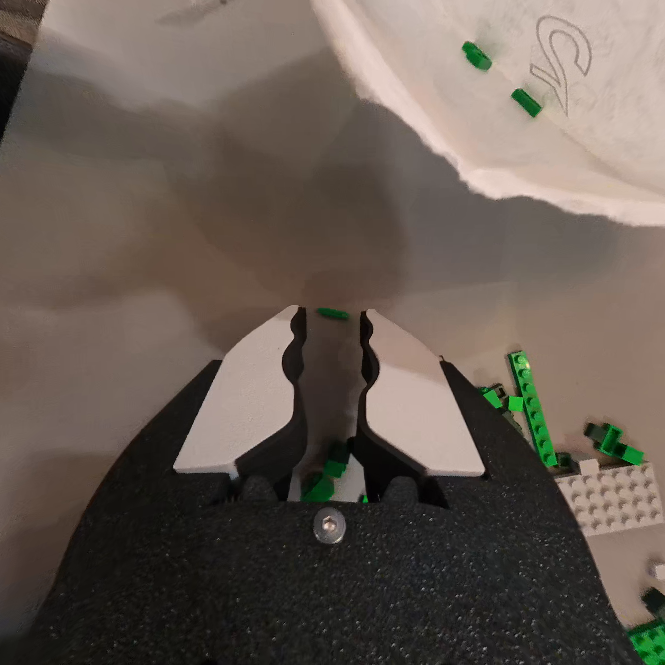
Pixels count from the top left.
What's the camera's distance to the bag @ (539, 151)?
a: 0.082m
b: 0.123m
a
From the camera's point of view, is the grey plate @ (611, 500) or point (159, 525) farther away?
a: the grey plate @ (611, 500)
b: point (159, 525)
a
What's the camera's distance to the long green plate @ (530, 406)?
a: 0.318m
b: 0.036m
c: 0.074m
d: 0.154m
d
From where this photo was taken, how far away is point (252, 12)?
a: 0.077m
b: 0.161m
b
Work out how far point (659, 2) is from the camera's viewpoint.
a: 0.052m
b: 0.026m
c: 0.012m
d: 0.107m
d
